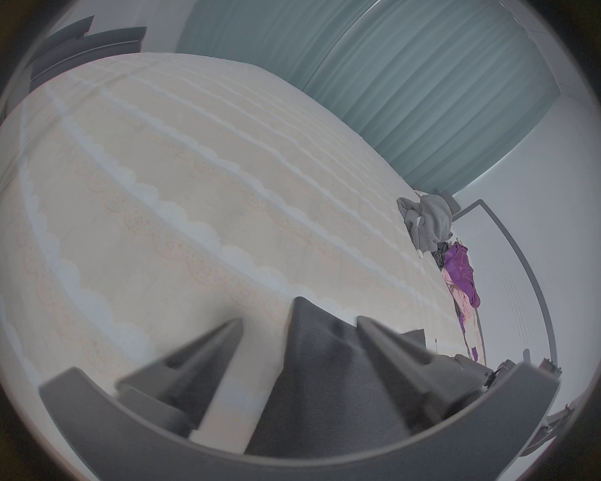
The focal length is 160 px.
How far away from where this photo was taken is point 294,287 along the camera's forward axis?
123 millimetres

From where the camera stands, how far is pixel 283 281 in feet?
0.39

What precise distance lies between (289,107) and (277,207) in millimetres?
416

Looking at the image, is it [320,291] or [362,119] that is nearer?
[320,291]

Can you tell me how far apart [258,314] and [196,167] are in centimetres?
13.4

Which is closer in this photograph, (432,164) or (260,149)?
(260,149)

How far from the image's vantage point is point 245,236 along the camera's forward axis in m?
0.12

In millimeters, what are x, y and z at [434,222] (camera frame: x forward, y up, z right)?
(343, 49, 349)

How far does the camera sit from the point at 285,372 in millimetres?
85

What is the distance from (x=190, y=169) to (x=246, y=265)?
0.10m

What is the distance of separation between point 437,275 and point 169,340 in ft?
1.86

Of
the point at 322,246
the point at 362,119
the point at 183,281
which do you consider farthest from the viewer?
the point at 362,119

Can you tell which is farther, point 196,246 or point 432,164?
point 432,164

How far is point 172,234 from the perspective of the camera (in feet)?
0.29

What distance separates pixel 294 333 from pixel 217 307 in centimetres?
5.3

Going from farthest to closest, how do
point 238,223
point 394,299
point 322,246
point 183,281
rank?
point 394,299, point 322,246, point 238,223, point 183,281

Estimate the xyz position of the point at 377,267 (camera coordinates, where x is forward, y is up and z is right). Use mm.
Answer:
(201, -35, 102)

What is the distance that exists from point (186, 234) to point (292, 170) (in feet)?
0.51

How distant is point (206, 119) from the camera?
164 mm

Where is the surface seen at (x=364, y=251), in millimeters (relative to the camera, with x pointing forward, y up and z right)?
(203, -13, 85)

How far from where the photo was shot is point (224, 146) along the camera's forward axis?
157mm

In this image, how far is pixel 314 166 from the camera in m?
0.25

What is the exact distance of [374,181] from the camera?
419 millimetres
